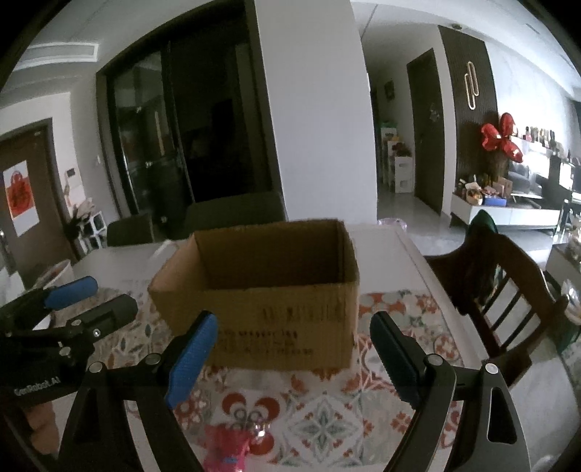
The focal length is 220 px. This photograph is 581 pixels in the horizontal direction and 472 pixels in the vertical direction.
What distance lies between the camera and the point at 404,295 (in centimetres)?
35.8

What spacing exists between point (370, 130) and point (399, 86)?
8.939ft

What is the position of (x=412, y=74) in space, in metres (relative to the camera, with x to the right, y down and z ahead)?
(1.655, -2.442, 2.068)

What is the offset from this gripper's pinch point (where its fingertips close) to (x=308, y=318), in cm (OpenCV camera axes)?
(1.2, 2.8, 7.5)

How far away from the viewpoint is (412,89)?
2.257m

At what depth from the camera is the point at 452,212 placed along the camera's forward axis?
1915 mm

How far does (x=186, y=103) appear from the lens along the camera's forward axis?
4.014 feet

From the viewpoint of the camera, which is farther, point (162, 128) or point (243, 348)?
point (162, 128)

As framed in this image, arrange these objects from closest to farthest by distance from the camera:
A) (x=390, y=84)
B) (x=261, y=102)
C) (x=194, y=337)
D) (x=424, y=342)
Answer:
(x=194, y=337), (x=424, y=342), (x=261, y=102), (x=390, y=84)

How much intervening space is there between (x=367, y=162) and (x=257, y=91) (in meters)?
0.789

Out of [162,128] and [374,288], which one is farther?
[162,128]

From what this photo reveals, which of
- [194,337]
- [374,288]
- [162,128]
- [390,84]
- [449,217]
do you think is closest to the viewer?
[194,337]

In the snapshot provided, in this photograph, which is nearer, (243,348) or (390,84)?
(243,348)

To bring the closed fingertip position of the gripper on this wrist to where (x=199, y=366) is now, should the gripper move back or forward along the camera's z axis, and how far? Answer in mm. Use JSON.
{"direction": "back", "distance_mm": 43}

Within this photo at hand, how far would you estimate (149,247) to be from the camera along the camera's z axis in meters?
0.718

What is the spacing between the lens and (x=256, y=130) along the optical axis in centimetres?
129.4

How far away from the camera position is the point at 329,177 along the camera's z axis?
1298 mm

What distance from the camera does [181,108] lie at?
4.057ft

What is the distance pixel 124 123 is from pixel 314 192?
1742mm

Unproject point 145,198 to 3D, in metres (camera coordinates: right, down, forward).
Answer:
(-1.310, -0.450, 1.618)

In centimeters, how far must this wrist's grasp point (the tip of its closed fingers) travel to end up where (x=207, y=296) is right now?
11.0

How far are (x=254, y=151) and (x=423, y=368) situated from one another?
1530 mm

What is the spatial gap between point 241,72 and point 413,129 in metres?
2.673

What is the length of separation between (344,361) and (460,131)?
2.478m

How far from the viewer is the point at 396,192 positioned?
10.399 feet

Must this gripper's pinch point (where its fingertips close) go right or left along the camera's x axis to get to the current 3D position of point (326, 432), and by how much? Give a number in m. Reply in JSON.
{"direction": "right", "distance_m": 0.035}

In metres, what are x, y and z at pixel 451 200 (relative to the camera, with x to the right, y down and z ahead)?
(1.732, -0.540, 1.985)
